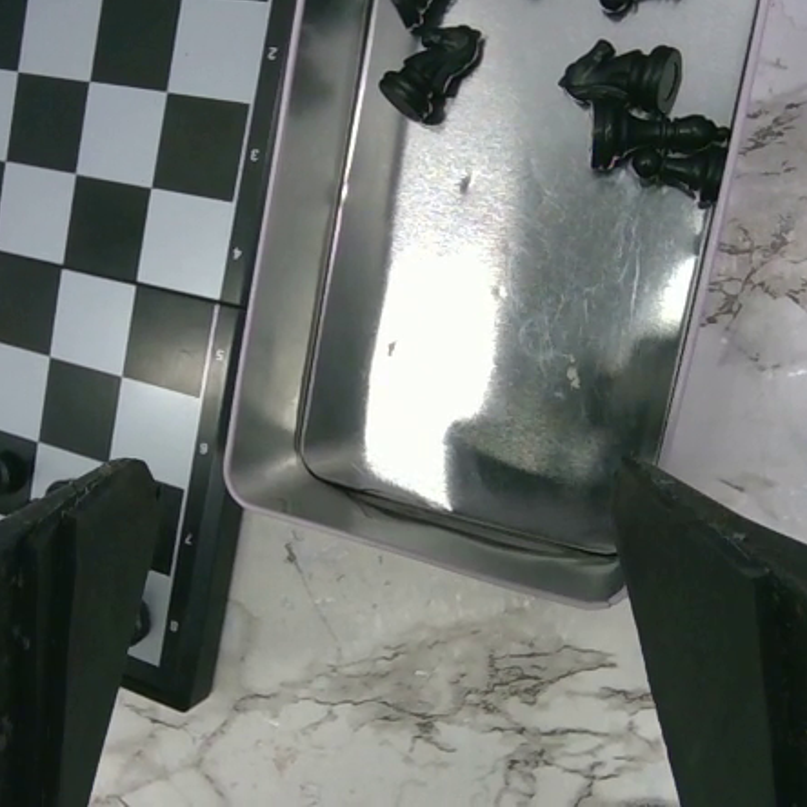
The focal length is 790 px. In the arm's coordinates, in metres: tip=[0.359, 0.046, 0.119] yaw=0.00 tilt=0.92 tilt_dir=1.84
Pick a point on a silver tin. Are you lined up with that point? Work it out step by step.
Silver tin: at (506, 298)
Spot straight below the gripper: (498, 435)
Gap right in the image ~ 0.003 m
Gap up in the image ~ 0.042 m
Image right, in the arm's axes = (cos(yaw), sin(yaw)) = (cos(0.00), sin(0.00)) = (1.000, 0.000)
Image up, in the arm's axes = (-sin(yaw), cos(yaw)) = (0.000, 1.000)
Move = gap right * image right + gap up * image up = 0.003 * (1.000, 0.000) + 0.042 * (0.000, 1.000) = (0.003, 0.042) m
Goal = tip + move = (0.359, 0.046) + (0.003, 0.042) = (0.362, 0.088) m
Distance to move = sqrt(0.003**2 + 0.042**2) = 0.042 m
Lined up (within 0.02 m)? 0.042 >= 0.02, so no
